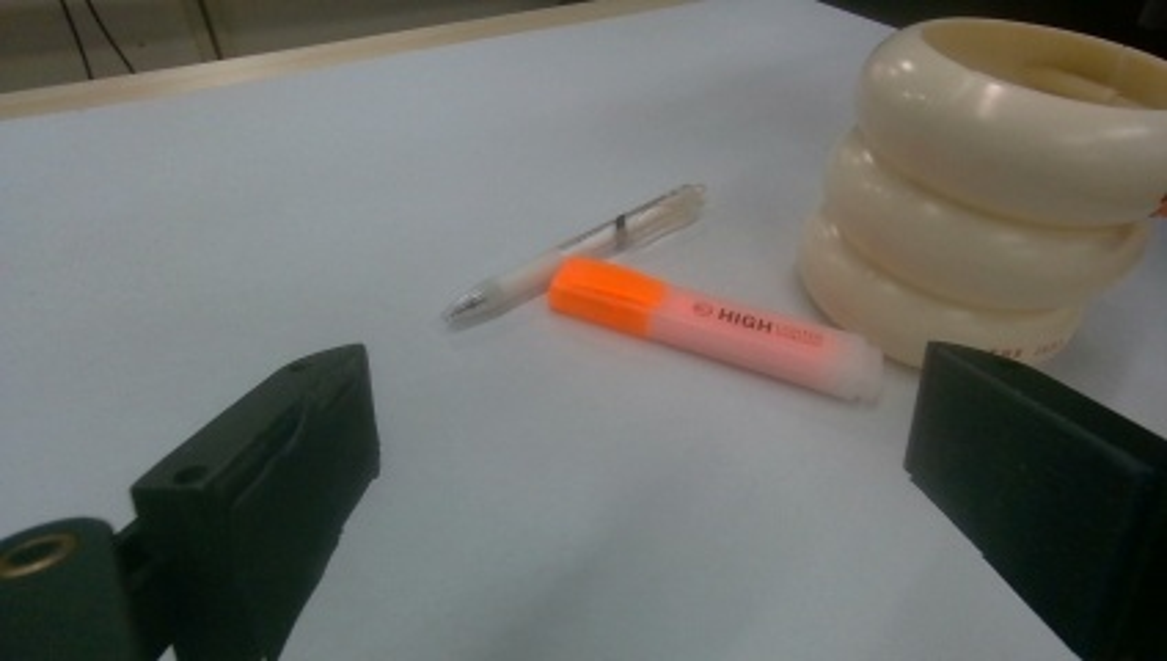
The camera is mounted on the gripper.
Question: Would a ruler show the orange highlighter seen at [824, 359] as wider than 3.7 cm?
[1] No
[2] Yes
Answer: 1

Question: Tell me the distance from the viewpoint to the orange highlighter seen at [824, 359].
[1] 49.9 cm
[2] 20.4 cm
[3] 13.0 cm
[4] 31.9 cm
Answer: 2

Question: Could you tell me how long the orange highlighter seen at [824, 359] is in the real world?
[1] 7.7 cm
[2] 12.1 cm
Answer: 2

